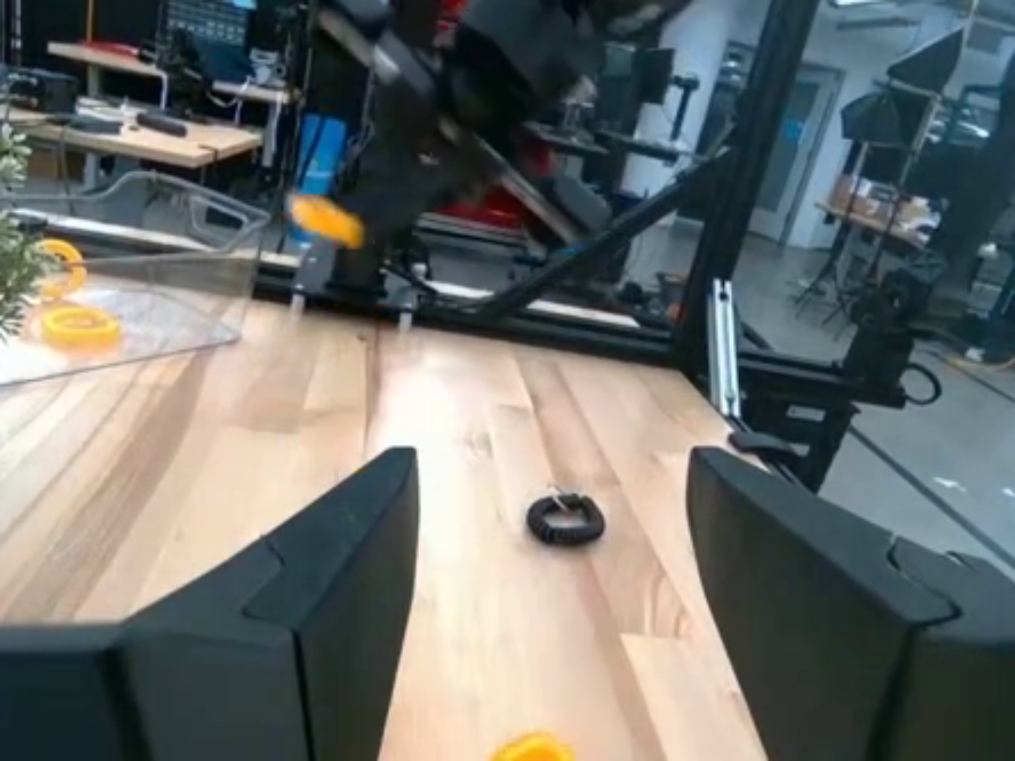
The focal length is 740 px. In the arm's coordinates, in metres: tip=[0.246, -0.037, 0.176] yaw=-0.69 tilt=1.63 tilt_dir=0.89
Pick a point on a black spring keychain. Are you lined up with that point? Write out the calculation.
Black spring keychain: at (563, 501)
Spot straight below the gripper: below the image
Offset right in the image ≈ 0.077 m
Offset up in the image ≈ 0.334 m
Image right, in the arm's axes = (cos(yaw), sin(yaw)) = (cos(-0.69), sin(-0.69)) = (0.771, -0.637)
Image up, in the arm's axes = (-sin(yaw), cos(yaw)) = (0.637, 0.771)
Move = offset right × image right + offset up × image up = 0.077 × (0.771, -0.637) + 0.334 × (0.637, 0.771) = (0.272, 0.208) m
New position = tip + move = (0.246, -0.037) + (0.272, 0.208) = (0.518, 0.171) m
Distance to move = √(0.272² + 0.208²) = 0.342 m
Lined up (within 0.02 m)? 0.342 ≥ 0.02, so no
